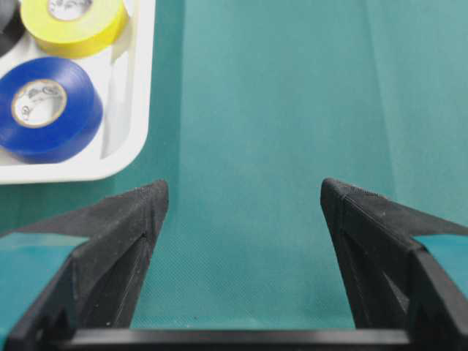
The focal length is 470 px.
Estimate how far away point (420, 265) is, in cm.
9.2
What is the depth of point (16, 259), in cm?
9.3
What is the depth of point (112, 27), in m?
0.338
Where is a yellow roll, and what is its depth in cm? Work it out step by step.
Pixel: (69, 28)
Edge pixels: (27, 29), (122, 29)
Size in the image = 122 - 27 = 95 px
Actual size ~ 6.7 cm
Distance = focal length * actual size / size in the image = 470 * 6.7 / 95 = 33.1 cm
